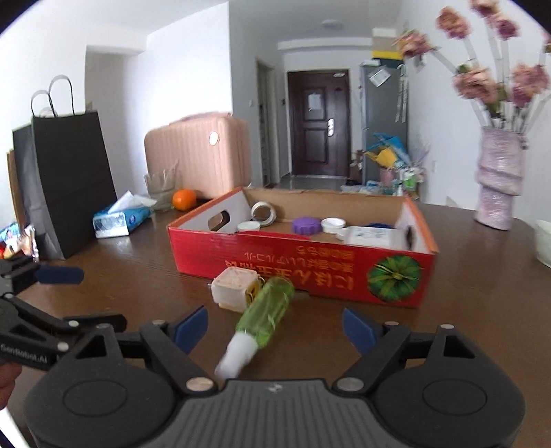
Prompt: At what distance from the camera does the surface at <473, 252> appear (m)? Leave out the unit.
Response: 0.350

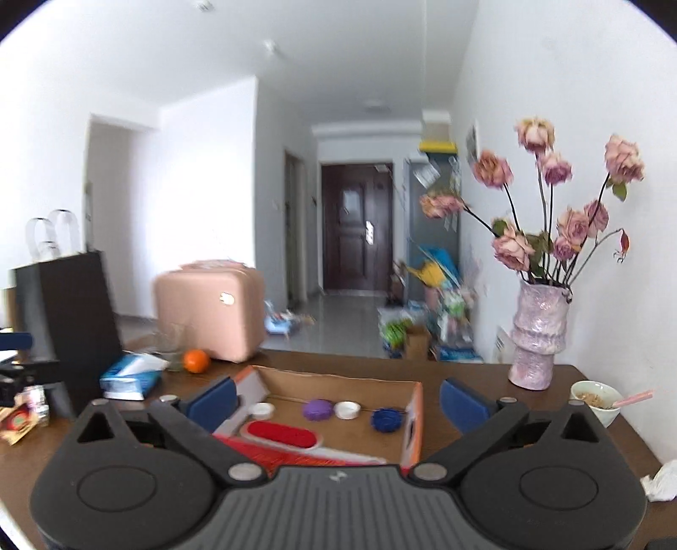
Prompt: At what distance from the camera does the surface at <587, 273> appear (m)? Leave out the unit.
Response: 0.645

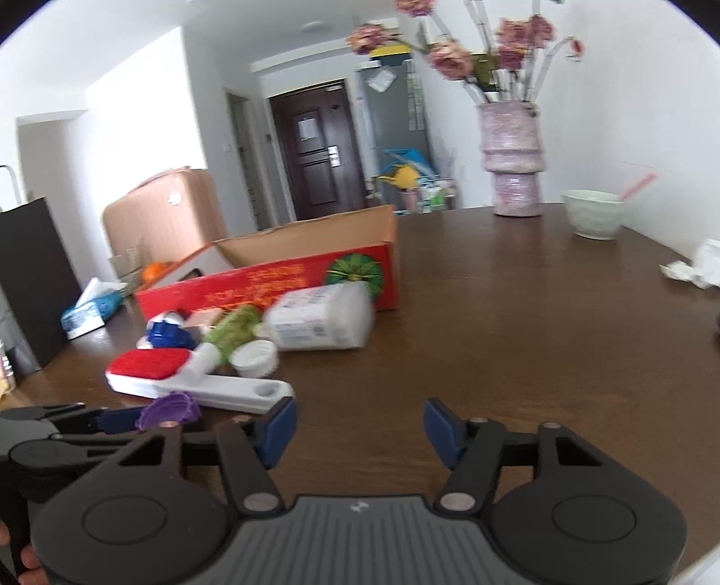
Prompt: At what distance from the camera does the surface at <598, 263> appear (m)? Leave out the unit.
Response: 0.346

